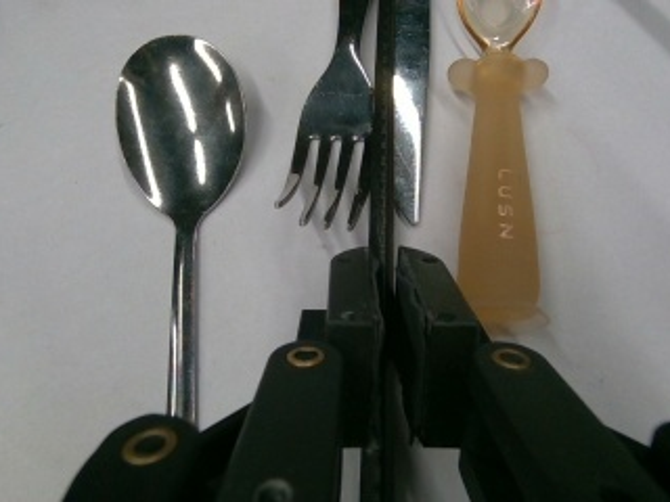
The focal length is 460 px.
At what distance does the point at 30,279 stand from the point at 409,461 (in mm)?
107

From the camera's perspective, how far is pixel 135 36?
0.514 ft

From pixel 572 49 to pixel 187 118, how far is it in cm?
11.9

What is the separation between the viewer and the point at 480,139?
118 millimetres

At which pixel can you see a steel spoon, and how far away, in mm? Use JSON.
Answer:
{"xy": [181, 116], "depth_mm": 123}

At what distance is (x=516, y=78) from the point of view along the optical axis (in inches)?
4.89

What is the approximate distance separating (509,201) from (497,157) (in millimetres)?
13

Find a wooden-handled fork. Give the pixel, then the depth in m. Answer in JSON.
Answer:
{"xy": [333, 116], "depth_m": 0.133}

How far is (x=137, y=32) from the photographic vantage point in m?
0.16

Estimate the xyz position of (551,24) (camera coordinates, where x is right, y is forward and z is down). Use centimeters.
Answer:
(7.0, 14.6, -7.3)

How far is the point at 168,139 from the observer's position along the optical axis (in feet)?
0.40

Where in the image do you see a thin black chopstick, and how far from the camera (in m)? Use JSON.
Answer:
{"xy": [380, 126], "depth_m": 0.129}

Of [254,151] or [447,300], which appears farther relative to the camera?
[254,151]

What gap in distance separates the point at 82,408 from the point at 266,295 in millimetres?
50

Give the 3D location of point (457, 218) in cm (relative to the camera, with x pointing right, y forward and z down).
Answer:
(3.2, 12.0, -0.9)

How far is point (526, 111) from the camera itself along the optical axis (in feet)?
0.43

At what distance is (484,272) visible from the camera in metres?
0.10

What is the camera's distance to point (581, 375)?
102 mm

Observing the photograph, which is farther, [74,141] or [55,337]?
[74,141]

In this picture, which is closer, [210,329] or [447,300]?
[447,300]

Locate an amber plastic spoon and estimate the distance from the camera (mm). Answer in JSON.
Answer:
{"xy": [499, 210], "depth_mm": 106}
